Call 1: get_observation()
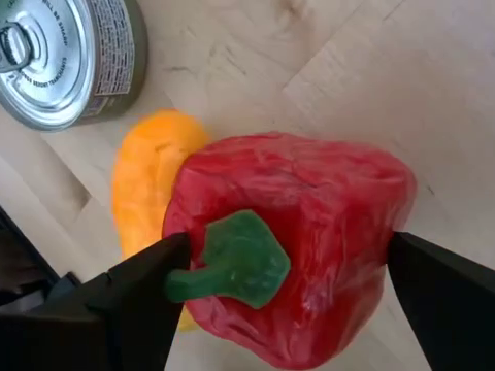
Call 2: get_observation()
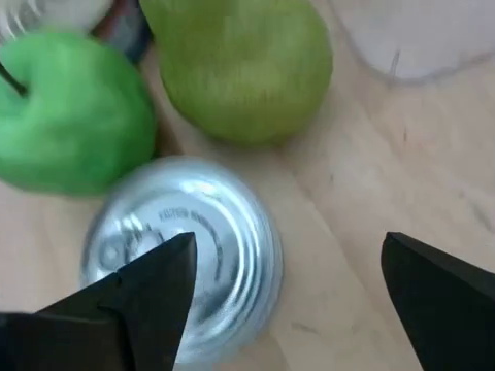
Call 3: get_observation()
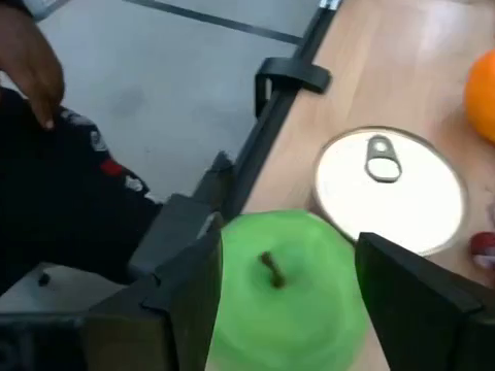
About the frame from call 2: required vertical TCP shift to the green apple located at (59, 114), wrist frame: Up: 3.5 cm.
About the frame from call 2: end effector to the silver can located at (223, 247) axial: 2.1 cm.
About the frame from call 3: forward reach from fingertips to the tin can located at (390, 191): 7.1 cm.
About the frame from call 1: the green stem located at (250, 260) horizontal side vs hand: Left.
